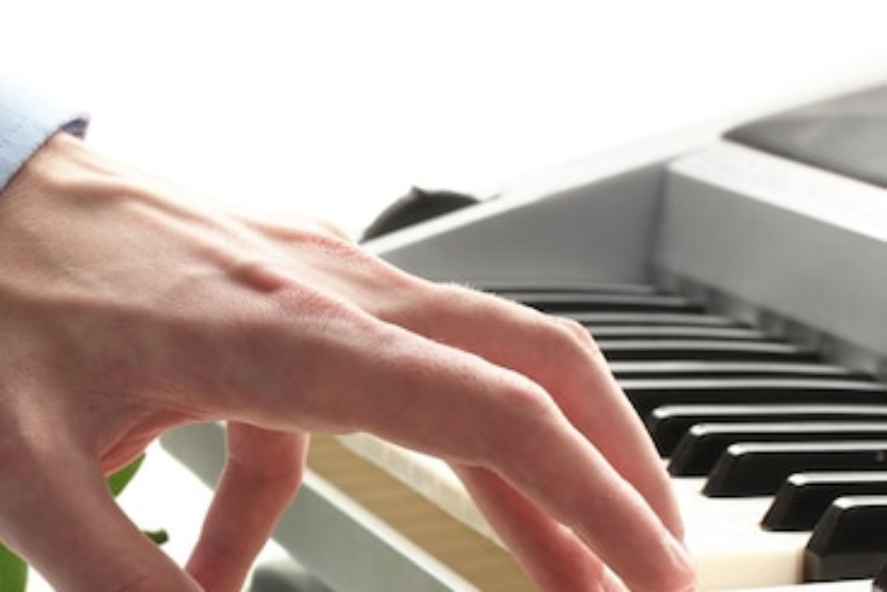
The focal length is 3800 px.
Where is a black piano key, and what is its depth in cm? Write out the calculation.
Location: (731, 370)
Opposite edges: (610, 368), (871, 378)
Size in the image = sqrt((871 - 610)^2 + (378 - 368)^2) = 261 px
Real size: about 7.5 cm
Distance = focal length * real size / size in the image = 3800 * 7.5 / 261 = 109.2 cm
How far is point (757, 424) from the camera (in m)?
1.03
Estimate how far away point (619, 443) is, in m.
0.91
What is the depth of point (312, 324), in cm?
86.3
